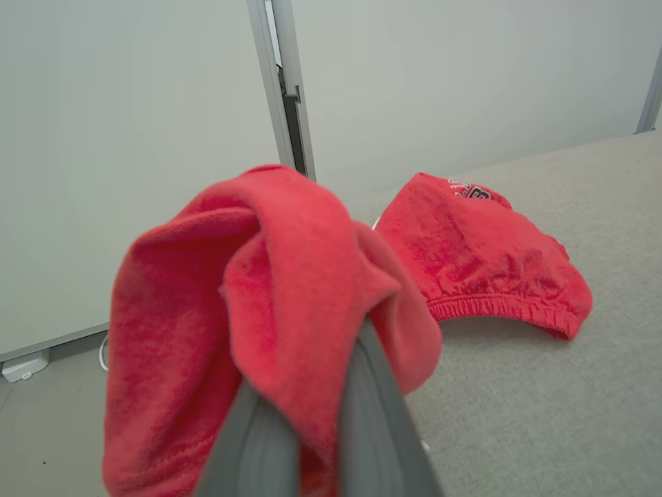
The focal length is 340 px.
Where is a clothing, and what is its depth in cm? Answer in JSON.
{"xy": [489, 268], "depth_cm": 23.2}
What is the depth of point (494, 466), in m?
0.195
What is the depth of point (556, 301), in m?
0.245
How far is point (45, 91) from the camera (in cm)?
55.0
